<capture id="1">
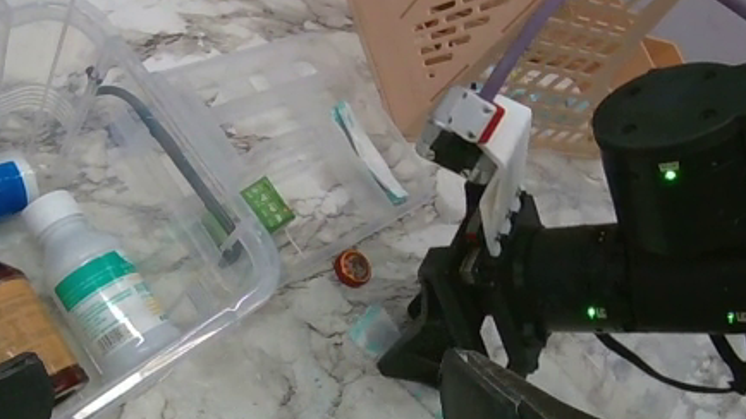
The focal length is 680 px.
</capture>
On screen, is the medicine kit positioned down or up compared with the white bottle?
Up

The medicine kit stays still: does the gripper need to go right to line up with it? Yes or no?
No

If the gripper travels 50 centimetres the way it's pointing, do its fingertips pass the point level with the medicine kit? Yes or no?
Yes

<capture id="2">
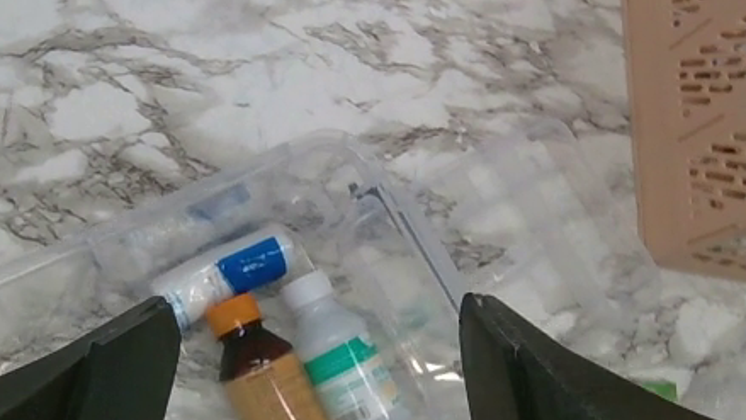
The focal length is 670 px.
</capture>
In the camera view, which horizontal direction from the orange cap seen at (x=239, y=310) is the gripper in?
Right

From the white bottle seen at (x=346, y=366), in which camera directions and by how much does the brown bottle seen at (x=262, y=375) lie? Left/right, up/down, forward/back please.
Left: 4.4 centimetres, down: 0.1 centimetres, back: 1.5 centimetres

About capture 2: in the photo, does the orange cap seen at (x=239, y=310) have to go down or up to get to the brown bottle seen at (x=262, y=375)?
Down

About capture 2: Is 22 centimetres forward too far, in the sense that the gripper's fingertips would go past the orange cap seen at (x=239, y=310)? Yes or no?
Yes

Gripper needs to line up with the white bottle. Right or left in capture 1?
Left

